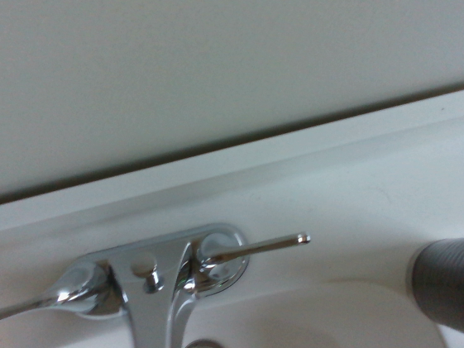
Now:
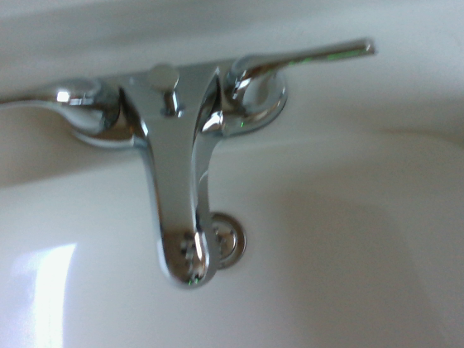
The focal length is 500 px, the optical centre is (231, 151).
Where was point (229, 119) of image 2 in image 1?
[202, 282]
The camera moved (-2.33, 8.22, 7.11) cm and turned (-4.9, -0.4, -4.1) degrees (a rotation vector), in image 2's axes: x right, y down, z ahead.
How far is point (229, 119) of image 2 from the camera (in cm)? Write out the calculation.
Match in image 1: (202, 282)
Lens distortion: small
Corrected for the turn = (202, 282) rotated by (4.9, 0.4, 4.1) degrees = (198, 235)
Shift in y = 235 - 119 = 116 px
Pixels from centre = 235 - 151 = 84 px
Depth = (focal length * move down - pixels from centre * move ahead) / shift = (500 * 8.22 - 84 * 7.11) / 116 = (4110 - 597.24) / 116 = 3512.76 / 116 = 30.3 cm
